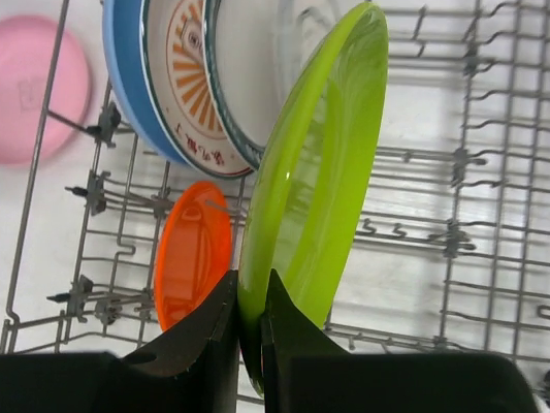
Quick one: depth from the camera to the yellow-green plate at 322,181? approximately 20.1 cm
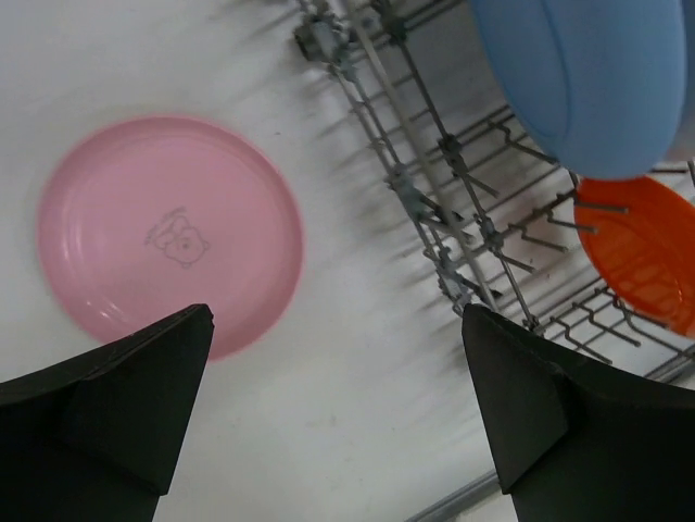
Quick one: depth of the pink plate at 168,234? approximately 34.8 cm
